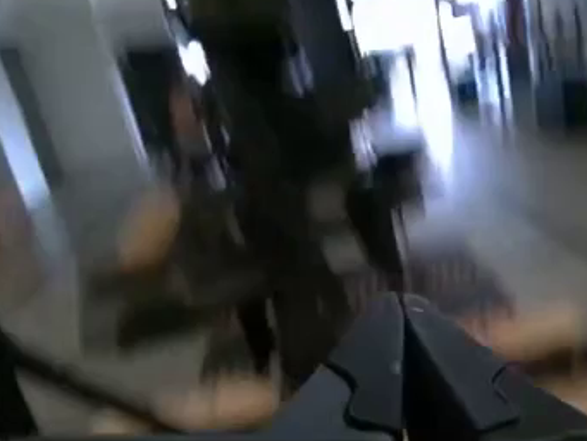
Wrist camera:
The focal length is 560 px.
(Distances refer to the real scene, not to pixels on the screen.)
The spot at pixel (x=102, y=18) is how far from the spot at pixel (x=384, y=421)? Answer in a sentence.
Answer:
From the spot at pixel (x=384, y=421) to the spot at pixel (x=102, y=18) it is 13 ft.
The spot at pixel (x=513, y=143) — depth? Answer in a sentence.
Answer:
The estimated depth of the spot at pixel (x=513, y=143) from the camera is 14 ft.
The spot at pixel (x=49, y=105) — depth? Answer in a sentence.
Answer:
The spot at pixel (x=49, y=105) is at a depth of 12 ft.
